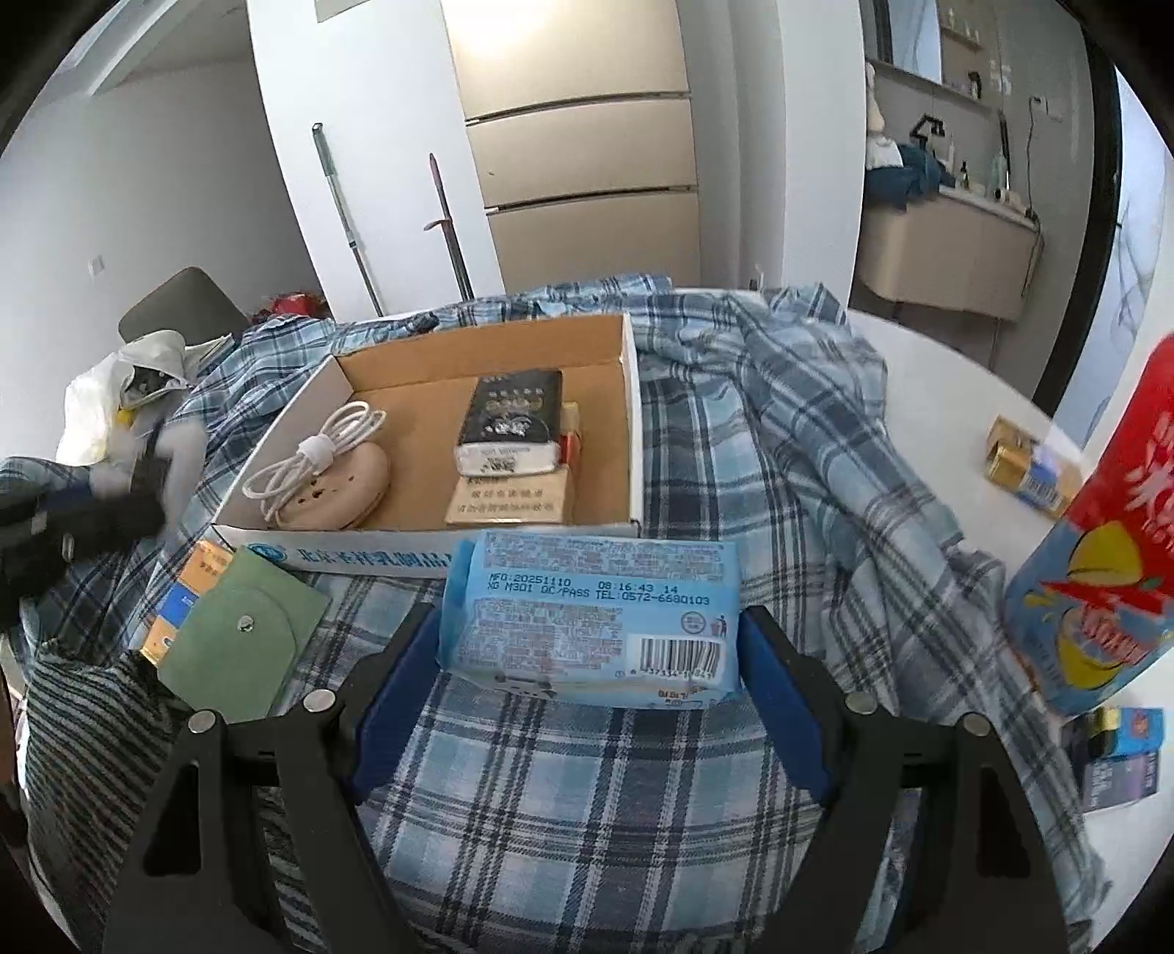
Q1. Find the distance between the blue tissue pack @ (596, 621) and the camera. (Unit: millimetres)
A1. 102

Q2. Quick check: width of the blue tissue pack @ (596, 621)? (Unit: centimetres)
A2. 4.2

